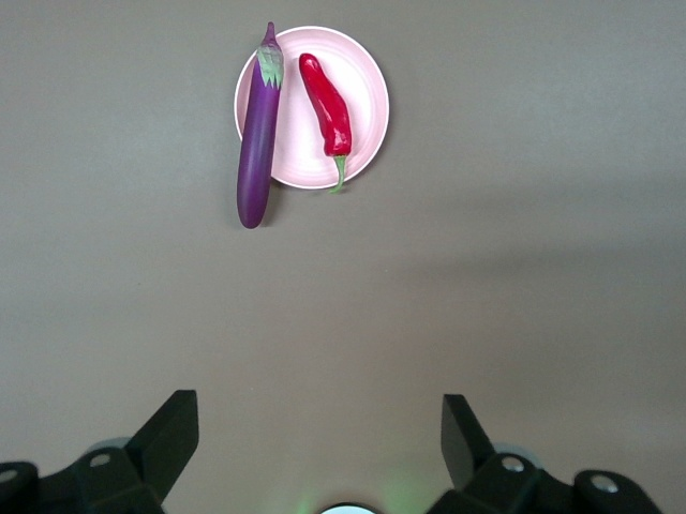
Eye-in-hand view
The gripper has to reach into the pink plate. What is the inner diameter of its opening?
18.5 centimeters

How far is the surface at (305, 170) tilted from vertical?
68 degrees

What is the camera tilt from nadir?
13 degrees

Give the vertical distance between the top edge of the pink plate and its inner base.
2.2 centimeters

